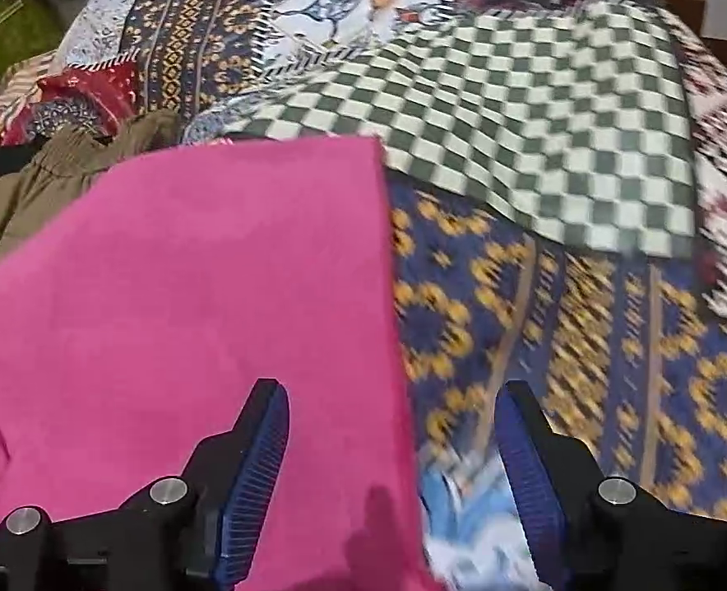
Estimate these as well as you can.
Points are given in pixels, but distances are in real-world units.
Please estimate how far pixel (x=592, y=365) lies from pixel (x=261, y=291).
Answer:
roughly 14.9 cm
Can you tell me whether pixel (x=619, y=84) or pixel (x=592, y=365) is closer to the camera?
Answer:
pixel (x=592, y=365)
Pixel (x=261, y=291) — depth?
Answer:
roughly 20.9 cm
